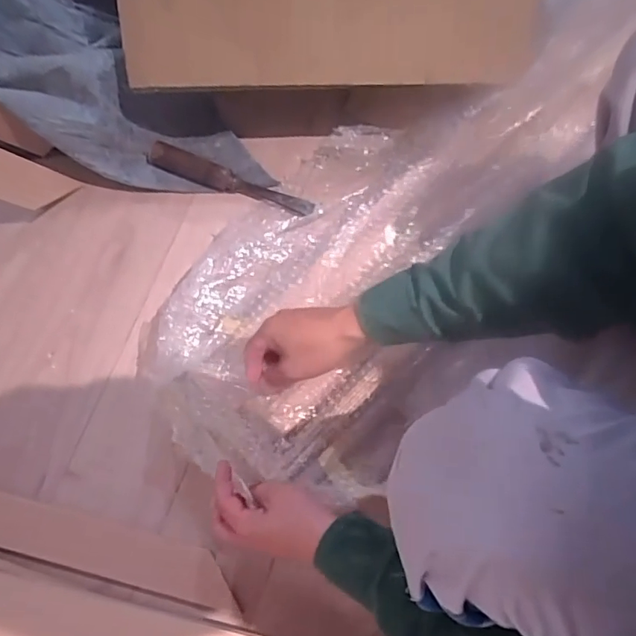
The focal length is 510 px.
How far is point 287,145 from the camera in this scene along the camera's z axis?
0.725m

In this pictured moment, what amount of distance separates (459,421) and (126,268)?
0.563m

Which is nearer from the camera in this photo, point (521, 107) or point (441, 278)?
point (441, 278)

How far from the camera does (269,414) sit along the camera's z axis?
561 mm

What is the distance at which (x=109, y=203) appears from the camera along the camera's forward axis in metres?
0.710

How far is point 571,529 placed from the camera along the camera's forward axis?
0.801 ft

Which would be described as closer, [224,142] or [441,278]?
[441,278]

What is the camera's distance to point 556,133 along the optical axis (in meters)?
0.607

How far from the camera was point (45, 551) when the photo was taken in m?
0.613

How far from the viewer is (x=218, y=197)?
71.2cm

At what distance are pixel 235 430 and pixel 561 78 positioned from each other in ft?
1.858

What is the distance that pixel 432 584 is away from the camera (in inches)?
11.12

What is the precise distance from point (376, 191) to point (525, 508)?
0.489 m

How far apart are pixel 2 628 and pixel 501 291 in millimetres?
537

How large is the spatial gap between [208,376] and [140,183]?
0.317 m

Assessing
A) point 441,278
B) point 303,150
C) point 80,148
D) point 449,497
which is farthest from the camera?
point 303,150

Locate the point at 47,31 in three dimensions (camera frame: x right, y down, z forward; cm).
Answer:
(-38.8, -41.1, 73.2)

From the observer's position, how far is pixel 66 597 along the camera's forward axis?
1.595 feet

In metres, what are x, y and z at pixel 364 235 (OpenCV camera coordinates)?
(0.057, -0.102, 0.624)

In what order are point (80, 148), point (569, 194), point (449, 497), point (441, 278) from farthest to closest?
point (80, 148) → point (441, 278) → point (569, 194) → point (449, 497)

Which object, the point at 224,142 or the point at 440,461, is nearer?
the point at 440,461

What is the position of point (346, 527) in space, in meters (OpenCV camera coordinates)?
(0.026, 0.189, 0.455)

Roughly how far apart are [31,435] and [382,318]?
19.36 inches
